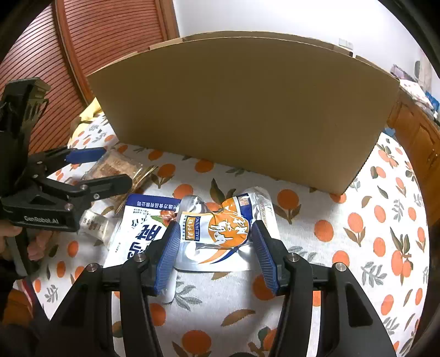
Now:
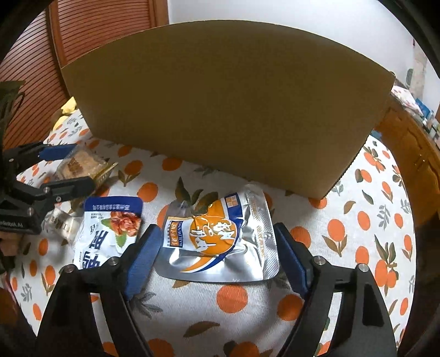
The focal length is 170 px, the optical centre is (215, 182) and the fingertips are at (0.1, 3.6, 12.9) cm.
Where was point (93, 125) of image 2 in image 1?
[120, 131]
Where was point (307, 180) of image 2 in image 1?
[327, 178]
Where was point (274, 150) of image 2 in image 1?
[294, 150]
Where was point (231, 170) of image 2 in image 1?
[258, 170]
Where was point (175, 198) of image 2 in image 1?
[210, 197]
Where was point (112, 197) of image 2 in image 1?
[152, 196]
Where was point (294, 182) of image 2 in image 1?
[316, 180]
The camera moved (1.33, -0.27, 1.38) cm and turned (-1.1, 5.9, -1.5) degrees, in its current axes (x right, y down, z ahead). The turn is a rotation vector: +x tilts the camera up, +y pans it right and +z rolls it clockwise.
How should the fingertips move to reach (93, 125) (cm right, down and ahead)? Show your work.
Match in image 1: (120, 131)
Lens distortion: too large to triangulate
Depth ~ 17.7 cm
Right of the camera ~ -16.6 cm
Down from the camera ~ -7.7 cm
From the fingertips = (right, down, depth) - fingertips = (-16.6, -7.7, 17.7) - (0.1, 3.6, 12.9) = (-16.7, -11.3, 4.8) cm
Is that point where the fingertips would close? no
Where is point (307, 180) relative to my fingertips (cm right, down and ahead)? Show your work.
Match in image 1: (327, 178)
Lens distortion: too large to triangulate
Depth ~ 12.1 cm
Right of the camera ~ 7.3 cm
Down from the camera ~ -0.1 cm
From the fingertips = (right, down, depth) - fingertips = (7.3, -0.1, 12.1) - (0.1, 3.6, 12.9) = (7.2, -3.7, -0.8) cm
Is that point where the fingertips would close? no
